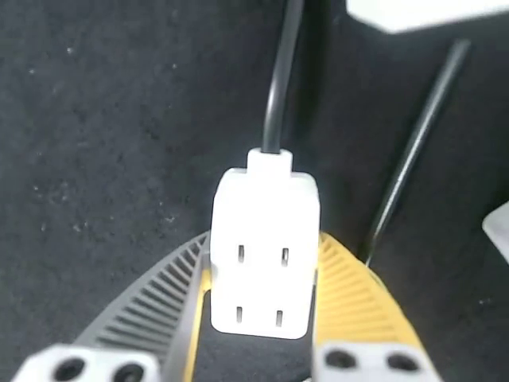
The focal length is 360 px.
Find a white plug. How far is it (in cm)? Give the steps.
Pixel: (266, 215)
Edges: (211, 237), (317, 247)
Size in the image = √((317 − 211)² + (247 − 237)²) = 106 px
Real size ≈ 2.9 cm
Distance = focal length × real size / size in the image = 360 × 2.9 / 106 = 9.8 cm
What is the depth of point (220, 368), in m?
0.140
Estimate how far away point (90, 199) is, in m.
0.117
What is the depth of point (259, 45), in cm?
9.8
